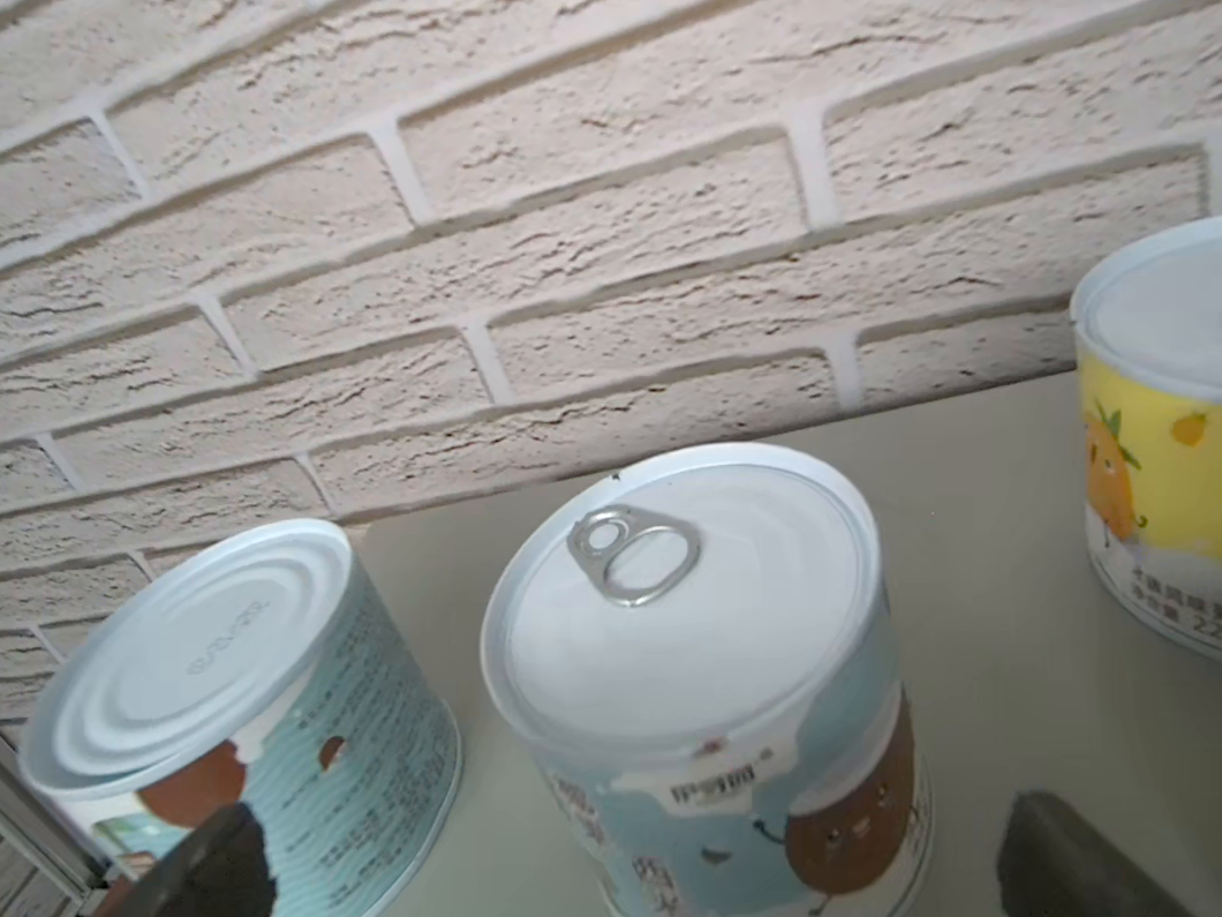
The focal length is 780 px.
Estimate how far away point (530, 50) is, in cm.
30.7
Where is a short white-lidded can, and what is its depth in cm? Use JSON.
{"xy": [243, 689], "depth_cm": 16.0}
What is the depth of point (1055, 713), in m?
0.164
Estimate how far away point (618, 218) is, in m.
0.336
